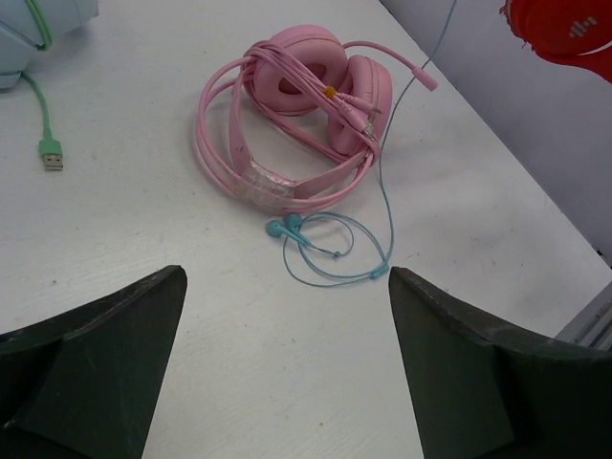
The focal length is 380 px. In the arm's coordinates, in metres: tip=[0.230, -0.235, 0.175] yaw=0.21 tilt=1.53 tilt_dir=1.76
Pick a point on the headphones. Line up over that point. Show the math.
Headphones: pixel (568, 32)
Spot straight below the gripper: (203, 377)
Offset right in the picture ≈ 0.191 m
Offset up in the picture ≈ 0.211 m
Picture right, in the arm's axes = (cos(yaw), sin(yaw)) = (cos(0.21), sin(0.21)) = (0.978, 0.208)
Picture up, in the arm's axes = (-sin(yaw), cos(yaw)) = (-0.208, 0.978)
Move = offset right × picture right + offset up × picture up = 0.191 × (0.978, 0.208) + 0.211 × (-0.208, 0.978) = (0.143, 0.246) m
Goal = tip + move = (0.230, -0.235) + (0.143, 0.246) = (0.373, 0.011) m
Length of the move = √(0.143² + 0.246²) = 0.285 m
Lined up before the move (within 0.02 m)? 0.285 ≥ 0.02, so no
